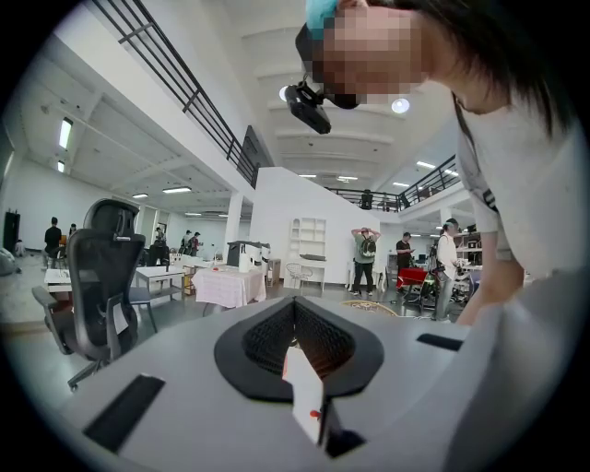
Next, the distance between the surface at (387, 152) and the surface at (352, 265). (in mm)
5299

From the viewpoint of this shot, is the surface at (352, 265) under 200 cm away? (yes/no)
no

